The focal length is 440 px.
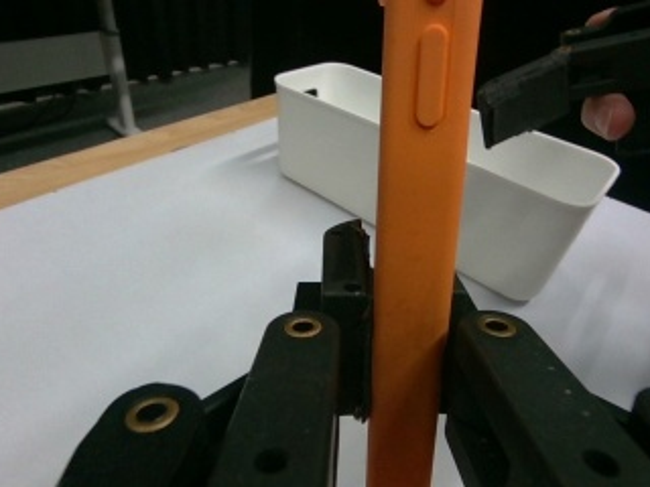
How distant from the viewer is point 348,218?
0.394 m

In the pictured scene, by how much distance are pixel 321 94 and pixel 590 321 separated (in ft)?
1.036

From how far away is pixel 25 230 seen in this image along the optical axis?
34.2cm

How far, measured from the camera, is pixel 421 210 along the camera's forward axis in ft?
0.229

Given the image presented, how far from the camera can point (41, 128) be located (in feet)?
5.869

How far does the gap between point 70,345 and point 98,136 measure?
1.770m

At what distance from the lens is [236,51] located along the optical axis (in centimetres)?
256.1

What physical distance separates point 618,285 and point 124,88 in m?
1.776

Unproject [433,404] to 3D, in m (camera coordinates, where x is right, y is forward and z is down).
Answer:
(0.020, 0.081, 0.030)

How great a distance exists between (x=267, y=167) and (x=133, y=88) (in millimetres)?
2096

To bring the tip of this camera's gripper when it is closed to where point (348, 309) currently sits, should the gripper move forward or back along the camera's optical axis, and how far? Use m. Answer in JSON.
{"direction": "back", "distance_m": 0.033}

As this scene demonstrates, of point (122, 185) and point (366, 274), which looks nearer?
point (366, 274)

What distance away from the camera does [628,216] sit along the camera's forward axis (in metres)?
0.449

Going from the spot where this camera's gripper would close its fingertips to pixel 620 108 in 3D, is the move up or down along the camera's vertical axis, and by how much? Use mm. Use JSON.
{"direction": "up", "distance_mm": 60}

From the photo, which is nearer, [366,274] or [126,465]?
[126,465]

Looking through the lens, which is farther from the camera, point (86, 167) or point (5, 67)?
point (5, 67)

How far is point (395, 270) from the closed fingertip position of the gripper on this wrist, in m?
0.040

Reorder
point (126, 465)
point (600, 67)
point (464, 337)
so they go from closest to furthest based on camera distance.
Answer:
point (126, 465) → point (464, 337) → point (600, 67)

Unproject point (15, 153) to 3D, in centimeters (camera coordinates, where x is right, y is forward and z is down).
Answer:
(-113.7, 162.8, -33.2)

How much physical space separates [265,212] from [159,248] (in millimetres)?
95

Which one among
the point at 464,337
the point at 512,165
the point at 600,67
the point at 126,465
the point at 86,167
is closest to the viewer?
the point at 126,465

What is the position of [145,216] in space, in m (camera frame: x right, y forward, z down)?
(-0.150, 0.370, -0.023)

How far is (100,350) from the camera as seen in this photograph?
0.263 metres

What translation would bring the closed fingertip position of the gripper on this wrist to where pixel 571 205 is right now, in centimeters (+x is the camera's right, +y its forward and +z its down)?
(13.7, 14.8, -3.0)

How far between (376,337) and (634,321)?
33.7 centimetres

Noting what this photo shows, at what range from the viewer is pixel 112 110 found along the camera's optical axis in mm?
1986

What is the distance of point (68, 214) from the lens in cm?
36.2
